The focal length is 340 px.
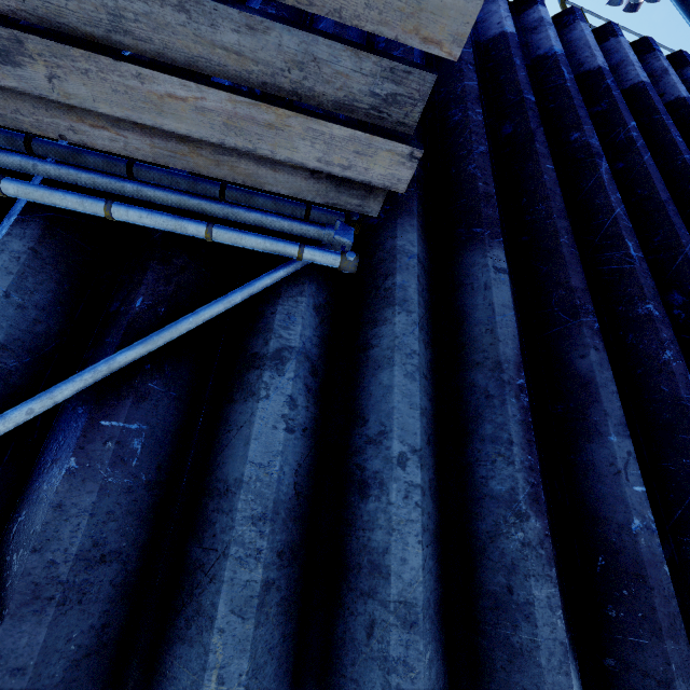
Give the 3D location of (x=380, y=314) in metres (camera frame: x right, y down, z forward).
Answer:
(0.16, -0.14, 1.55)

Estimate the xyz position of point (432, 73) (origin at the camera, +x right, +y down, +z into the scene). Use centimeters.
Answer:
(24, -74, 95)

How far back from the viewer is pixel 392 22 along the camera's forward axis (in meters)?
0.87

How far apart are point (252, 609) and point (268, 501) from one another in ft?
0.90

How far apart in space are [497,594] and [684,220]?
10.3 feet

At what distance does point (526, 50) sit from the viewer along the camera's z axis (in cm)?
337

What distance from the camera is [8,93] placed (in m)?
1.08

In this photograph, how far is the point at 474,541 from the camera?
129cm

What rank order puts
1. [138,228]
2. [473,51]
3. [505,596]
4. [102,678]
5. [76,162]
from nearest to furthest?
[102,678] → [505,596] → [76,162] → [138,228] → [473,51]

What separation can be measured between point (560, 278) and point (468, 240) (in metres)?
0.55

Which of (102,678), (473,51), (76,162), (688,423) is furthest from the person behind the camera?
(473,51)

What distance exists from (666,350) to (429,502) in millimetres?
1586

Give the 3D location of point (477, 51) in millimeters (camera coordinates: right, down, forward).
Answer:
(1191, -2649, 3111)

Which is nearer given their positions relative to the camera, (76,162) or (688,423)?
(76,162)

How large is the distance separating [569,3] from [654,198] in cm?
439

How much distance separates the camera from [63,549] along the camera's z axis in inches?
36.4

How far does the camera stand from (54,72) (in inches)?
38.9

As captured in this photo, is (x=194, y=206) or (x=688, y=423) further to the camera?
(x=688, y=423)

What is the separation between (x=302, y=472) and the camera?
4.01 feet

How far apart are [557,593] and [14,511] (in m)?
1.76

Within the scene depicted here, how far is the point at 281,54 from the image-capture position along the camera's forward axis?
0.93 m

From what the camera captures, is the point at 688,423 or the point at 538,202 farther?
the point at 538,202

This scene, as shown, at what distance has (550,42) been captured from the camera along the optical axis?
325 cm
